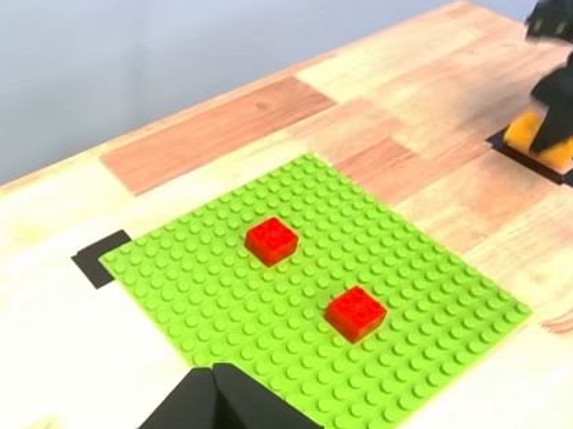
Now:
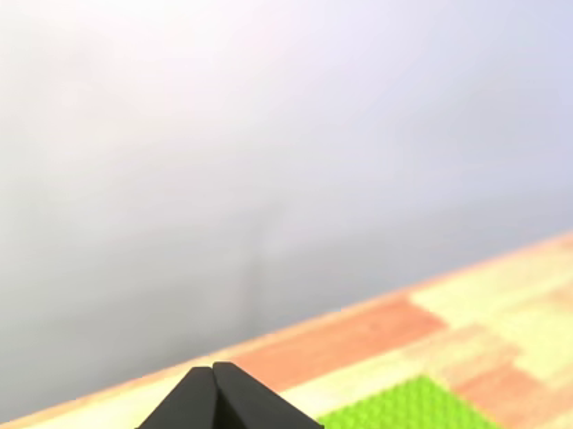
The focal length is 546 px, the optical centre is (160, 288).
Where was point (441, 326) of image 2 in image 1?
[327, 103]
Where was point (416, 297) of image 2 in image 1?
[304, 74]
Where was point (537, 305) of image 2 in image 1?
[420, 77]
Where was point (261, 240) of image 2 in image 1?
[143, 23]
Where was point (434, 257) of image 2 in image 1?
[323, 38]
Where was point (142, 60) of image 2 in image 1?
out of view
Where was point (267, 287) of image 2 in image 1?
[153, 79]
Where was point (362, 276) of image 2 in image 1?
[251, 62]
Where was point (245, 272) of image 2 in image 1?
[128, 62]
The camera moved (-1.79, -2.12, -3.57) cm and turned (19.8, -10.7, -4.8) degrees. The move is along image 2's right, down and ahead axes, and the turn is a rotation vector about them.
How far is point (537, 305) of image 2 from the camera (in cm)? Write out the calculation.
Same point in image 1: (420, 77)
Lens distortion: too large to triangulate
Depth ≈ 67.2 cm
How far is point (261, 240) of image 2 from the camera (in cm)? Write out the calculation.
Same point in image 1: (143, 23)
Lens distortion: small
Without the rotation = (143, 23) rotated by (-19.8, 10.7, 4.8) degrees = (256, 232)
Shift in y = 232 - 240 = -8 px, too small to triangulate
Depth ≈ 123.4 cm
